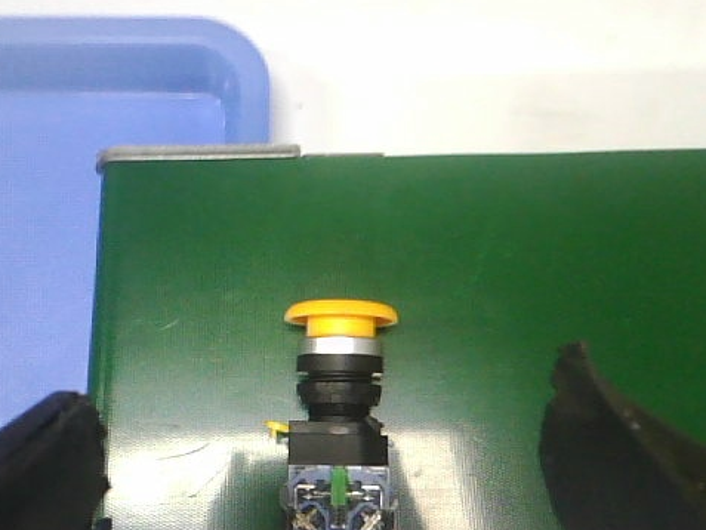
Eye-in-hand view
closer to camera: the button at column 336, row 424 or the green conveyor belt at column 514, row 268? the button
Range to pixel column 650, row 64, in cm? 37.3 cm
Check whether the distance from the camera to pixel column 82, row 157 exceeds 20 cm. yep
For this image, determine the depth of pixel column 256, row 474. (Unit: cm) 24.6 cm
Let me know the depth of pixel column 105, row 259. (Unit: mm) 265 mm
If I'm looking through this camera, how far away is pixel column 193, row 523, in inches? 9.5 in
